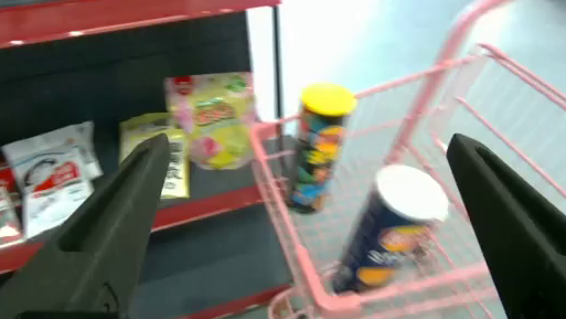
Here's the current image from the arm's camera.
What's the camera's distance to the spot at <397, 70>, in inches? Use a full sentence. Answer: The depth of the spot at <397, 70> is 81.7 in.
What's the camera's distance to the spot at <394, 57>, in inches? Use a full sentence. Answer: The depth of the spot at <394, 57> is 84.4 in.
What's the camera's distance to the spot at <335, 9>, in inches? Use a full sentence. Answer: The depth of the spot at <335, 9> is 97.0 in.
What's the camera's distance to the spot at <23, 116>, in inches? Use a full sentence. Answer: The depth of the spot at <23, 116> is 31.8 in.
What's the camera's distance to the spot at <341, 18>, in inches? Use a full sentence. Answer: The depth of the spot at <341, 18> is 95.6 in.
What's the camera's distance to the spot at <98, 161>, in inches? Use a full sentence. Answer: The depth of the spot at <98, 161> is 31.1 in.
